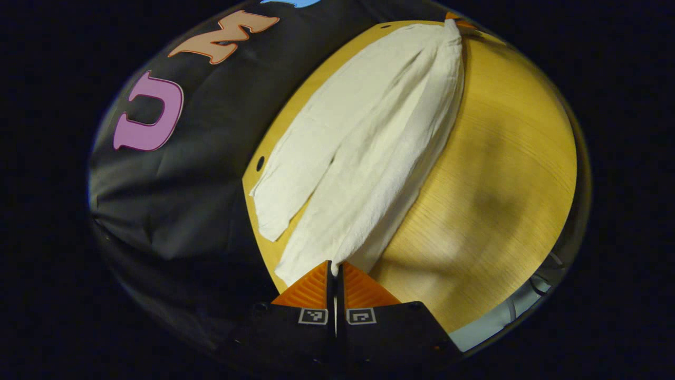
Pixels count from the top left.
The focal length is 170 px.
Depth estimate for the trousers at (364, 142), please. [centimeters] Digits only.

20.6

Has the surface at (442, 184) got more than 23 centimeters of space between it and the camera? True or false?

False

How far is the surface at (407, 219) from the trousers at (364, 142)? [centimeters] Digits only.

12.1

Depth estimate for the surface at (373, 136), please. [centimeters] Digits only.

20.1

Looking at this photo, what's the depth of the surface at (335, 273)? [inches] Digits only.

4.6

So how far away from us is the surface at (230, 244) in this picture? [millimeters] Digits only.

622

